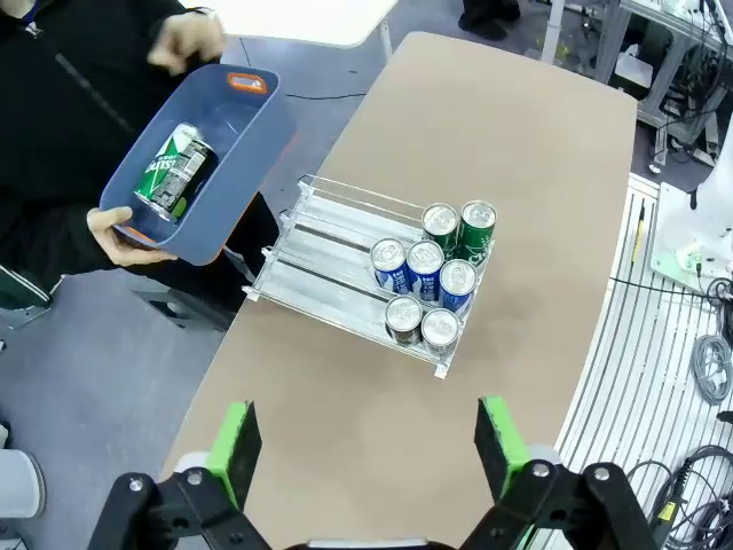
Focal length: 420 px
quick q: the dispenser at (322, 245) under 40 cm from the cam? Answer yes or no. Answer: no
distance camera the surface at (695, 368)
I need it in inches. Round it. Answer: 26 in
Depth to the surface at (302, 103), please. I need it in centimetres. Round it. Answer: 210 cm
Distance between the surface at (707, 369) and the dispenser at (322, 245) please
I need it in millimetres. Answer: 866 mm
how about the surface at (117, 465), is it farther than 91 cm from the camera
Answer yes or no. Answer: yes
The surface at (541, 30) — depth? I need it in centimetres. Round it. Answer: 203 cm
